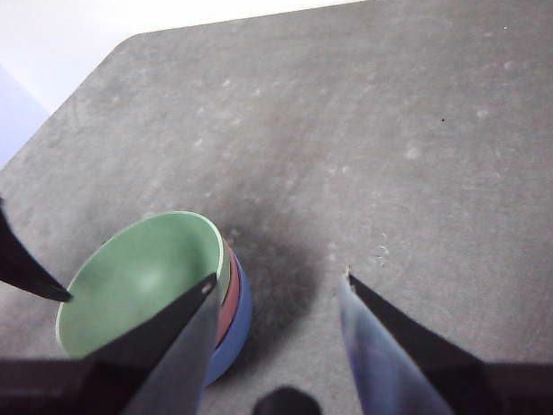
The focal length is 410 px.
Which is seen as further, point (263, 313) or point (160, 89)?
point (160, 89)

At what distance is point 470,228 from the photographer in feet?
1.231

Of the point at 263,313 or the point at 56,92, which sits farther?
the point at 56,92

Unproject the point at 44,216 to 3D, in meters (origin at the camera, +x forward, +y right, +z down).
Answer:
(0.648, -0.365, 0.013)

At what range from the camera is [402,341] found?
0.287 feet

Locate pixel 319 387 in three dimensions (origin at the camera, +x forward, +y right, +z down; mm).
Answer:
(344, 36, 151)

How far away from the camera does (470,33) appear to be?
539mm

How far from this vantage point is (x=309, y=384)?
1.142 ft

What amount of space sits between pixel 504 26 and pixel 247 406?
543mm

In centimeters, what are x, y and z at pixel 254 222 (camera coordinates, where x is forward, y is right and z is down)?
(47.8, -2.5, 1.8)

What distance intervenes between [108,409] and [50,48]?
3.918ft

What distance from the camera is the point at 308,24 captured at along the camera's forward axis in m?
0.711

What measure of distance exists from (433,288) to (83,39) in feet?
3.401

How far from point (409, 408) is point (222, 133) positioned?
0.560m

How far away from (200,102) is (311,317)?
44.3cm

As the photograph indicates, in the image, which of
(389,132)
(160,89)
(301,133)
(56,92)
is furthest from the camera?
(56,92)

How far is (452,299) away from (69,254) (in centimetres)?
48.9

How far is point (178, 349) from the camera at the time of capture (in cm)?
9.0

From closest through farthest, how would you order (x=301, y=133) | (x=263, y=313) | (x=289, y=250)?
(x=263, y=313) → (x=289, y=250) → (x=301, y=133)

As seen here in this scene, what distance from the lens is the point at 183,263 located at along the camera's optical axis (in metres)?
0.409

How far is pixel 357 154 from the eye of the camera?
483 mm

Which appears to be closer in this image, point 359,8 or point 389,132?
point 389,132

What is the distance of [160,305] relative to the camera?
0.409m
